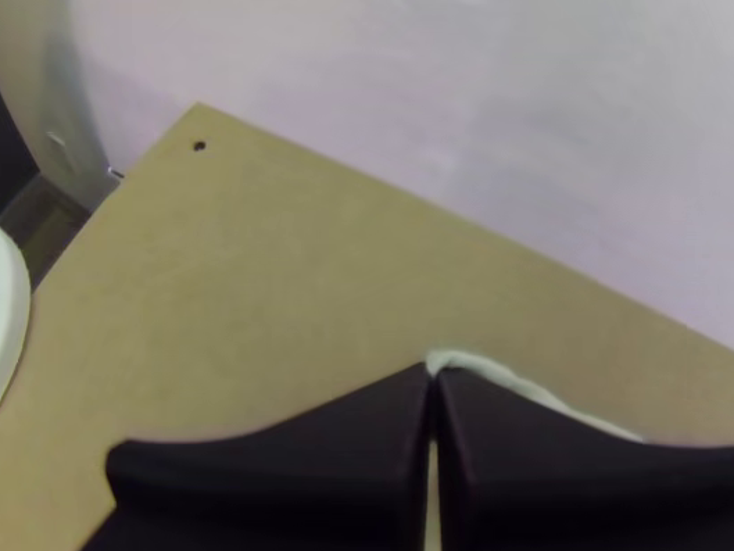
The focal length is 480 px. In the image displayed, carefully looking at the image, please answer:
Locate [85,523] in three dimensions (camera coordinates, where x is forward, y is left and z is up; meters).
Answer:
(0.143, 0.112, -0.096)

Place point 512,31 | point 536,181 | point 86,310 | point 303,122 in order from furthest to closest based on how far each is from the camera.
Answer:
1. point 303,122
2. point 536,181
3. point 512,31
4. point 86,310

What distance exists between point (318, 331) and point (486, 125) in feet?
0.659

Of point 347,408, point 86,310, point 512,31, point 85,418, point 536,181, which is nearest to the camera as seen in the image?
point 347,408

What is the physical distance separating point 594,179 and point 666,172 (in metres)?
0.053

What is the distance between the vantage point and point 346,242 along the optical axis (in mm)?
214

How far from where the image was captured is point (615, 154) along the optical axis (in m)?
0.278

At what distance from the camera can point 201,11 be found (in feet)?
1.130

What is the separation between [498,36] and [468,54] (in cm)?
2.5

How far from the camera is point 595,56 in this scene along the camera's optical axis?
0.766 feet

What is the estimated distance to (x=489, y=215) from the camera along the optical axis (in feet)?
1.231

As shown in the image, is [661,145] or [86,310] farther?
[661,145]

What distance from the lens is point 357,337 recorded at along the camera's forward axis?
192 mm

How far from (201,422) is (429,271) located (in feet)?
0.379

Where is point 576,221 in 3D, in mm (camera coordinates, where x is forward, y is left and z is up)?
(339, -159, 41)

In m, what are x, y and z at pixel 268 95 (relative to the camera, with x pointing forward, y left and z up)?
(0.386, 0.088, 0.153)

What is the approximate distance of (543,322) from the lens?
20.2cm

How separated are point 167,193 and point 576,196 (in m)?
0.272

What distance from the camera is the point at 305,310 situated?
196 mm

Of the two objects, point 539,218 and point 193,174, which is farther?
point 539,218

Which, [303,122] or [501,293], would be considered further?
[303,122]

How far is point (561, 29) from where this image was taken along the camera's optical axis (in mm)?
232

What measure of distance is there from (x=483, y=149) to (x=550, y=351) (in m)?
0.183
